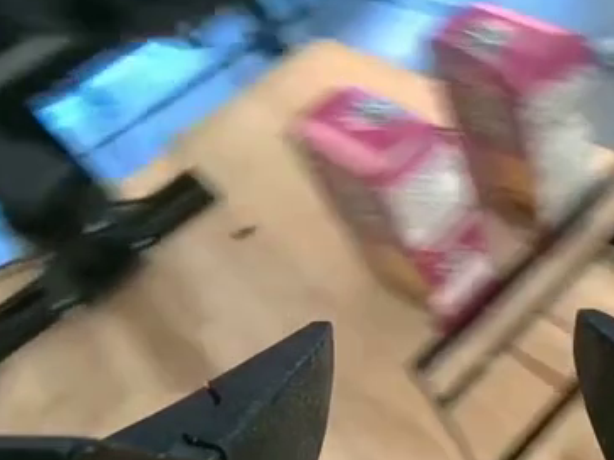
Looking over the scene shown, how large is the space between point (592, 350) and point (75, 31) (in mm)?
280

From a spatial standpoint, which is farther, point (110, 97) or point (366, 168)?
point (110, 97)

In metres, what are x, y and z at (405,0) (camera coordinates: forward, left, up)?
(2.812, -0.512, 1.188)

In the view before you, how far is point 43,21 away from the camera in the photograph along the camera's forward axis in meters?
0.273

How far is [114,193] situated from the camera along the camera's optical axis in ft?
2.731

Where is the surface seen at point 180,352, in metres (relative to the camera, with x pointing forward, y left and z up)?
(0.582, 0.125, -0.125)

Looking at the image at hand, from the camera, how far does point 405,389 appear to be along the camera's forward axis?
448 millimetres

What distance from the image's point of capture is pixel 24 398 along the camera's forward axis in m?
0.629

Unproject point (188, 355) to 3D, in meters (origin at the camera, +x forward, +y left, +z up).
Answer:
(0.575, 0.116, -0.127)

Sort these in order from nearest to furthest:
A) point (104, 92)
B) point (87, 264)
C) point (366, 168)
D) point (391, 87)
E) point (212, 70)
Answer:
point (366, 168) < point (391, 87) < point (87, 264) < point (212, 70) < point (104, 92)

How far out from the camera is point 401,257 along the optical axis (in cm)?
25.5

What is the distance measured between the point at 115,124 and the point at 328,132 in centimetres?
293.7

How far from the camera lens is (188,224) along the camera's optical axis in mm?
726

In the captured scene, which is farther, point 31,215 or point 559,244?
point 31,215

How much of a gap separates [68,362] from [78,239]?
138 millimetres

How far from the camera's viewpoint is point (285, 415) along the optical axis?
0.251ft

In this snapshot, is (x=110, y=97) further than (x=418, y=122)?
Yes

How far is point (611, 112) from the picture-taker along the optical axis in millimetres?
1713

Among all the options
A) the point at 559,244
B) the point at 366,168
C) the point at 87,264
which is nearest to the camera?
the point at 366,168

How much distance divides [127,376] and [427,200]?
1.482 ft

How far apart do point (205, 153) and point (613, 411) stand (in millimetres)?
479

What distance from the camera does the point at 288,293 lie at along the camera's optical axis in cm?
57.7

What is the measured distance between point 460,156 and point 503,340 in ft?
0.369
